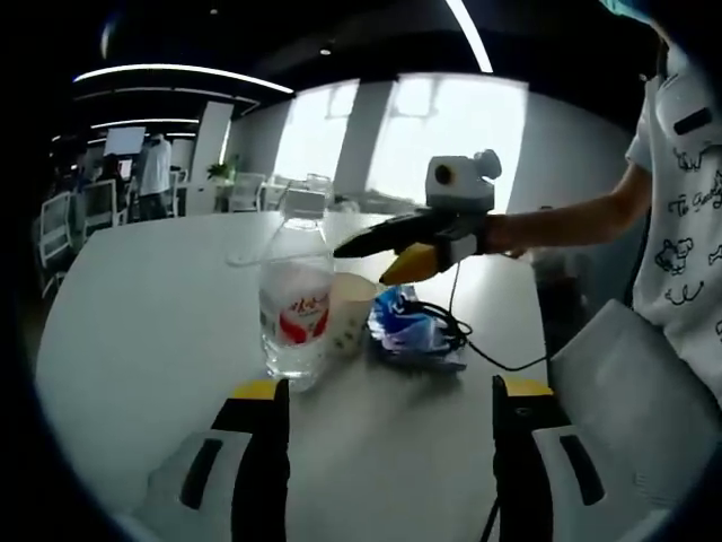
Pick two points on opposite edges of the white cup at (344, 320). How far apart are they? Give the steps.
Physical size ≈ 9.9 cm
Edges: (332, 354), (360, 277)
Apparent size = √((360 - 332)² + (354 - 277)²) = 82 px
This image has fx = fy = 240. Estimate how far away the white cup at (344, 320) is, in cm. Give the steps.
Depth = focal length × physical size / apparent size = 240 × 9.9 / 82 = 29.0 cm
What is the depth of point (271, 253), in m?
0.154
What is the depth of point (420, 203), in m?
2.608
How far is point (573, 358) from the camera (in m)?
0.267
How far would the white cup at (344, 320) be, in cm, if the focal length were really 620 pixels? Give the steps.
Depth = focal length × physical size / apparent size = 620 × 9.9 / 82 = 74.9 cm
